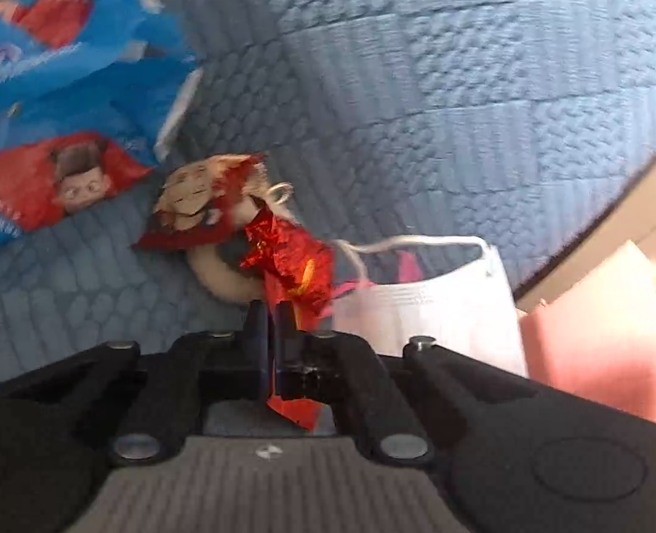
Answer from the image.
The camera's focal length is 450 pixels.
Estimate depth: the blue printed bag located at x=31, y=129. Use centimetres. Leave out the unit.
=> 15.6
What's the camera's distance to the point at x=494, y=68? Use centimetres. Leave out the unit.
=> 23.2
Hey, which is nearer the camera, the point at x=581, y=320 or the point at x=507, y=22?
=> point at x=507, y=22
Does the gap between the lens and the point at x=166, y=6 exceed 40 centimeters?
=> no
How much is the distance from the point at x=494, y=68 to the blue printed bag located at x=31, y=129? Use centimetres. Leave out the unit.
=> 23.9
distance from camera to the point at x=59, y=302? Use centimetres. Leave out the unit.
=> 16.9
